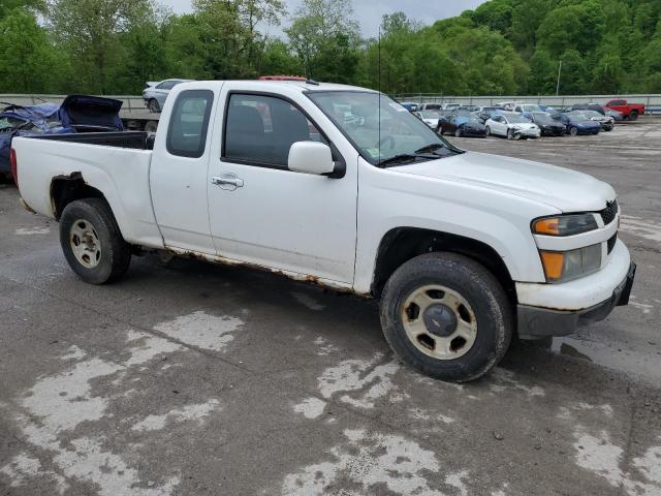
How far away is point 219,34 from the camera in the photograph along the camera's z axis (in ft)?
171

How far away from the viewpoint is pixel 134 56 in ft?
165

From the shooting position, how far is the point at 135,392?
3549 millimetres

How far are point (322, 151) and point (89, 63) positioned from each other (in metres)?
51.6

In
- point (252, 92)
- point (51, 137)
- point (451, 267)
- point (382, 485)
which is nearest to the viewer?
point (382, 485)

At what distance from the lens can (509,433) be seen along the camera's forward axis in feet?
10.2

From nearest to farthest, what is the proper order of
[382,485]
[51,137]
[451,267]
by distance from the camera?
[382,485] < [451,267] < [51,137]

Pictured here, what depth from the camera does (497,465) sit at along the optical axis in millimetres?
2848

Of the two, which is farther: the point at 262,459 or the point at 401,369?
the point at 401,369

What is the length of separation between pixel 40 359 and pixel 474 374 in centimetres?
297

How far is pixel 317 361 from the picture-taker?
398 centimetres

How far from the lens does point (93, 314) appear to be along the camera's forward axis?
4.80 meters

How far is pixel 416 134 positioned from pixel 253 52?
5409cm

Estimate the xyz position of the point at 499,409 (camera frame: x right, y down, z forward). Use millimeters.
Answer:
(999, 956, 3365)

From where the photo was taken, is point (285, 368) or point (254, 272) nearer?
point (285, 368)

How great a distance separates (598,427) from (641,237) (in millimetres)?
5276

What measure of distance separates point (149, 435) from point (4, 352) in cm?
173

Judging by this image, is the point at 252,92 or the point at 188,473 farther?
the point at 252,92

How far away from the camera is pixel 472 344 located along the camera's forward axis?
11.5ft

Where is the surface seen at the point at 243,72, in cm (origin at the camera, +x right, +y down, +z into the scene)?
(-818, -1641, 5331)

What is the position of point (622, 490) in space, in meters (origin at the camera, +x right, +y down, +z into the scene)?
(1.37, 1.14, 2.68)

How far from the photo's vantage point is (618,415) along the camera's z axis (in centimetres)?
331

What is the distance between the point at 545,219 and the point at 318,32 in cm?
6580
